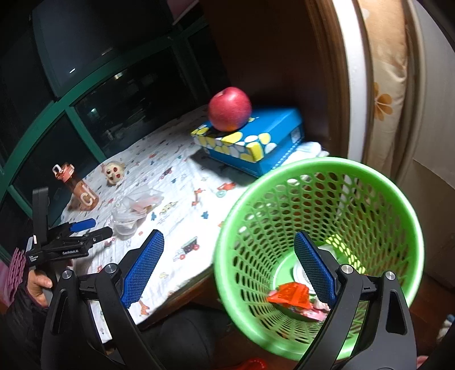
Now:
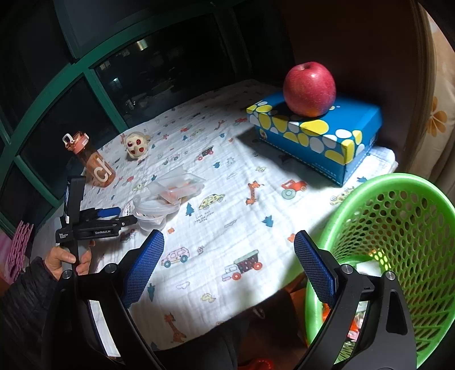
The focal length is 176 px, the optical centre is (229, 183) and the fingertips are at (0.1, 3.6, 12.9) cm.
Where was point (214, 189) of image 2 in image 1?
[171, 199]
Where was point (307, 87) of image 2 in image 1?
[220, 109]
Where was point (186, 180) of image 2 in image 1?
[152, 195]
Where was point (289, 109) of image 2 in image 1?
[215, 128]
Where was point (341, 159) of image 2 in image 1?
[251, 158]
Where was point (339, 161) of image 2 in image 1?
[251, 160]
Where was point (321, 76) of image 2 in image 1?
[232, 98]
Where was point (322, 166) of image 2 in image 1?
[246, 168]
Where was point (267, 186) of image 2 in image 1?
[207, 191]
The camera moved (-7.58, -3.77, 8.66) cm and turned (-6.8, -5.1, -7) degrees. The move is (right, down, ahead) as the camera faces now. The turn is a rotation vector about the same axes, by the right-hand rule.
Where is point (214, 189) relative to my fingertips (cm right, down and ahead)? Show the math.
Same point in image 1: (171, 199)
Lens distortion: too large to triangulate
Depth ≈ 32.8 cm
Right of the camera = (x - centre x) × depth / focal length = (214 - 229) × 32.8 / 176 = -2.8 cm
Down from the camera = (y - centre y) × depth / focal length = (189 - 183) × 32.8 / 176 = 1.1 cm
From the fingertips = (right, down, depth) - fingertips = (-2.8, 1.1, 32.8) - (0.1, 3.6, 12.9) = (-2.9, -2.5, 19.9) cm
If I closed now, would that point be between the fingertips? no
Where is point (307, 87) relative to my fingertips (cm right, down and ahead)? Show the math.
Same point in image 1: (220, 109)
Lens distortion: too large to triangulate
Depth ≈ 19.4 cm
Right of the camera ≈ 10.6 cm
Down from the camera ≈ -13.0 cm
From the fingertips = (right, down, depth) - fingertips = (10.6, -13.0, 19.4) - (0.1, 3.6, 12.9) = (10.5, -16.6, 6.5) cm
If I closed now, would that point be between the fingertips? no
